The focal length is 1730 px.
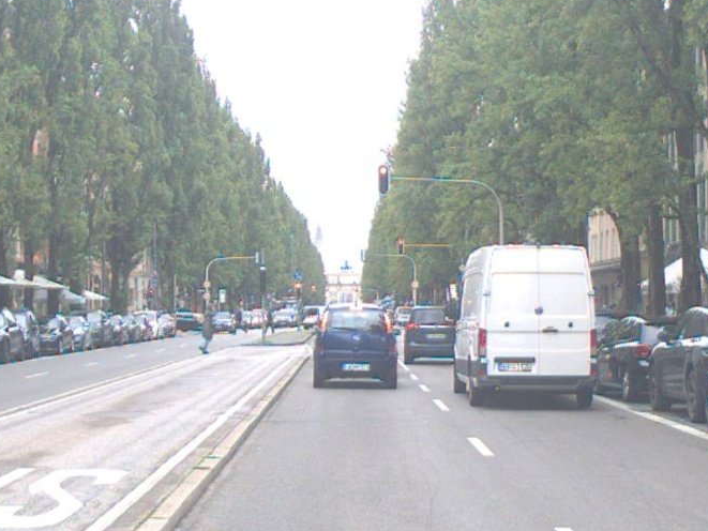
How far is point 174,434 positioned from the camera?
65.1 ft

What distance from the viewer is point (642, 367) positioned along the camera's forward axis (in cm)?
3022

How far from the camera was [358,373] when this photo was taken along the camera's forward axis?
3448cm

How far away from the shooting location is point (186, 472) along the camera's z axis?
15.1 m

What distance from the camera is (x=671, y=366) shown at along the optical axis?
26.4 metres

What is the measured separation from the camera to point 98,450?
17.5 meters

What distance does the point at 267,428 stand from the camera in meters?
22.2

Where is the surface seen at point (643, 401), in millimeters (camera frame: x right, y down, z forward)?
(4868, 2197, 28934)

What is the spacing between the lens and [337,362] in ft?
111

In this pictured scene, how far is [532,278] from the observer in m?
27.3

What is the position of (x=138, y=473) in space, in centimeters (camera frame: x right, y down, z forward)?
(-186, 172, 1499)

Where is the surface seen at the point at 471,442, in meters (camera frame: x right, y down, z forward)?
(1.38, 1.98, 20.23)

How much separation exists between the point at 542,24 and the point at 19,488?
42.1 m

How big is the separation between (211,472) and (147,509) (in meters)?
2.80
